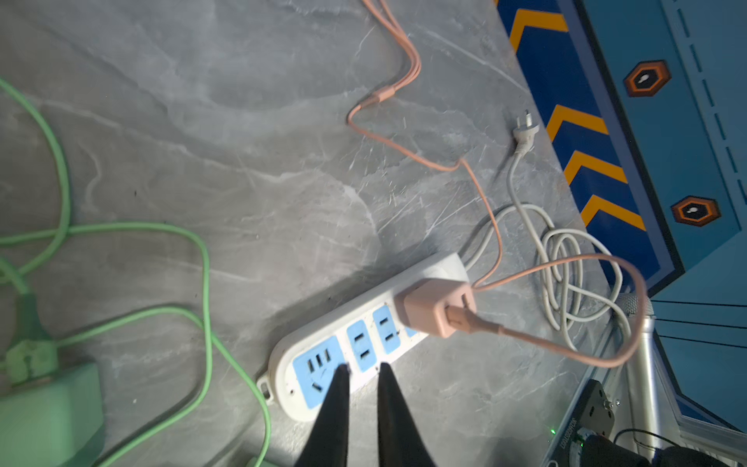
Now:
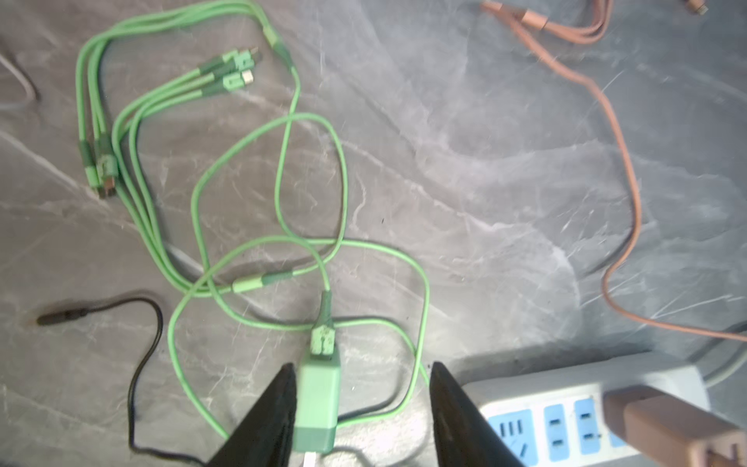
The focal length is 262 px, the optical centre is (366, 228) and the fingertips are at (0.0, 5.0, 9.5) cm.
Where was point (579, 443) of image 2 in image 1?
[382, 346]
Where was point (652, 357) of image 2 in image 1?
[434, 256]
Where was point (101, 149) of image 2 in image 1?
out of view
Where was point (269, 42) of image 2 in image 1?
out of view
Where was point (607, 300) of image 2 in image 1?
[397, 221]
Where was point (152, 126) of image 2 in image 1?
out of view
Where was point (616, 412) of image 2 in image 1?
[402, 307]
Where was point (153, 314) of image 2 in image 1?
out of view
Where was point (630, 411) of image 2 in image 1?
[407, 302]
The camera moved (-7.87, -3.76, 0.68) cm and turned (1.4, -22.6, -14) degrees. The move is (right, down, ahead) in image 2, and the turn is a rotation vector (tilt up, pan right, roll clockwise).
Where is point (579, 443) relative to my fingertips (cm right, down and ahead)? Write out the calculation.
In image 1: (382, 346)
Lens distortion: small
Corrected for the turn = (382, 346) rotated by (-1.4, 22.6, 14) degrees = (459, 378)
Parallax in x = 459 − 579 = -120 px
Pixels from centre = 459 − 366 = 93 px
Depth = (focal length × move right − pixels from centre × move ahead) / parallax = (262 × (-7.87) − 93 × 0.68) / (-120) = (-2061.94 − 63.24) / (-120) = -2125.18 / (-120) = 17.7 cm
Right of the camera ≈ 14.5 cm
Down from the camera ≈ 13.6 cm
Offset = (right, down, depth) − fingertips = (14.5, 13.6, 17.7) − (0.0, 5.0, 9.5) = (14.5, 8.6, 8.2) cm
Would the fingertips close on that exact spot? no
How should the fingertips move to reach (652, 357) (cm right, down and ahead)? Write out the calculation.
In image 1: (434, 256)
Lens distortion: small
Corrected for the turn = (434, 256) rotated by (-1.4, 22.6, 14) degrees = (551, 302)
Parallax in x = 551 − 652 = -101 px
Pixels from centre = 551 − 366 = 185 px
Depth = (focal length × move right − pixels from centre × move ahead) / parallax = (262 × (-7.87) − 185 × 0.68) / (-101) = (-2061.94 − 125.8) / (-101) = -2187.74 / (-101) = 21.7 cm
Right of the camera ≈ 23.8 cm
Down from the camera ≈ 10.0 cm
Offset = (right, down, depth) − fingertips = (23.8, 10.0, 21.7) − (0.0, 5.0, 9.5) = (23.8, 5.0, 12.2) cm
Would the fingertips close on that exact spot? no
